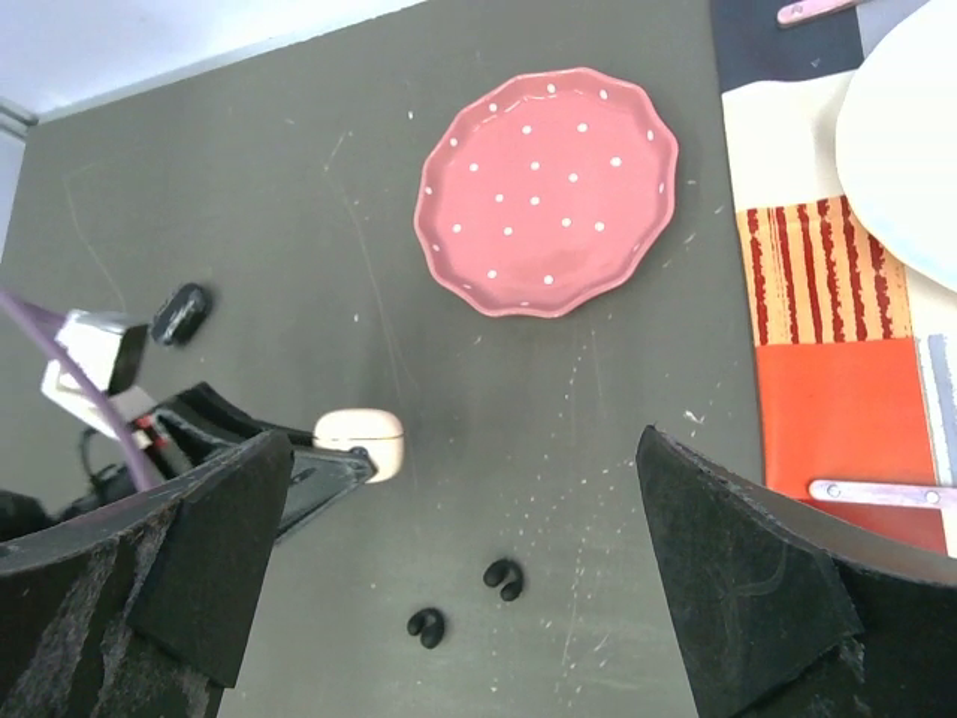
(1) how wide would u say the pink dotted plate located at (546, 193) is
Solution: ~19.3 centimeters
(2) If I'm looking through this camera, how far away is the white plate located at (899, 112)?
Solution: ~34.1 centimeters
